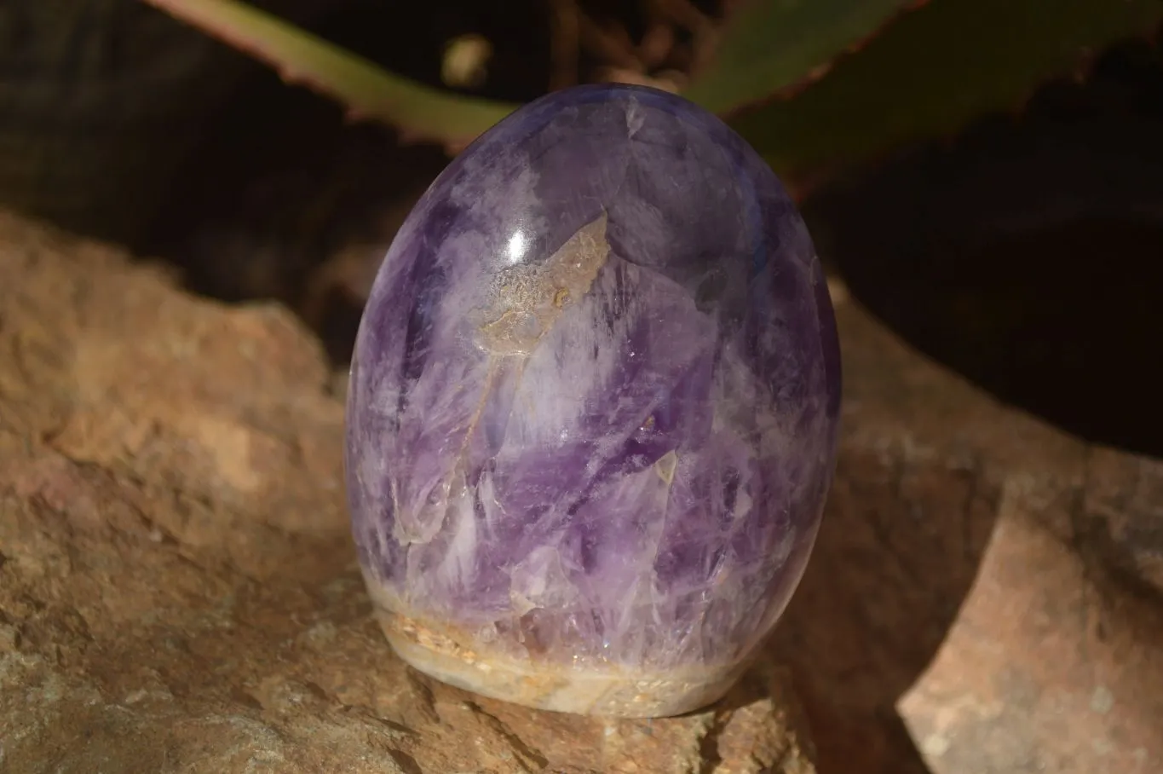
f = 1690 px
The span of the amethyst free form from edge to edge is 6.5 centimeters.
